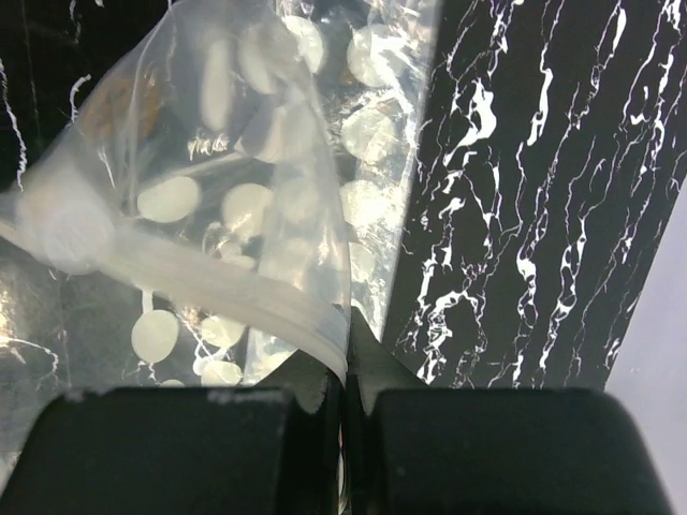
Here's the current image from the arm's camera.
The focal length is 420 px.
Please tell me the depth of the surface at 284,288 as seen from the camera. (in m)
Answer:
0.276 metres
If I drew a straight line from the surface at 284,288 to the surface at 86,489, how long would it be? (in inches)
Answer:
9.8 inches
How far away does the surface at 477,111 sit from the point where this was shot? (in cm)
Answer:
28.1 centimetres
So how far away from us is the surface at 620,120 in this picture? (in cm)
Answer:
33.8 centimetres
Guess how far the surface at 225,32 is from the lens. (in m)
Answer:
0.207 metres
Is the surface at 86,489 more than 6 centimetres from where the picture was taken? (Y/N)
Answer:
N
